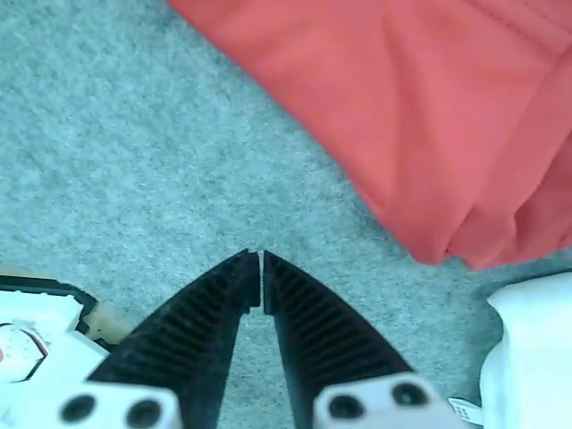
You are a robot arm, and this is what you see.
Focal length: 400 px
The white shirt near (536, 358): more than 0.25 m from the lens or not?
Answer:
nope
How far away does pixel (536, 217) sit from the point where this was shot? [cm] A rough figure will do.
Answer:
15 cm
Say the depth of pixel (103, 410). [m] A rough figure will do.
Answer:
0.07 m
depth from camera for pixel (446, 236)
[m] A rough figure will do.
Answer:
0.15 m
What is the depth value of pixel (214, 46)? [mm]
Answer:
140 mm
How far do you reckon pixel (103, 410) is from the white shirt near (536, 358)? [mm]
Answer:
161 mm
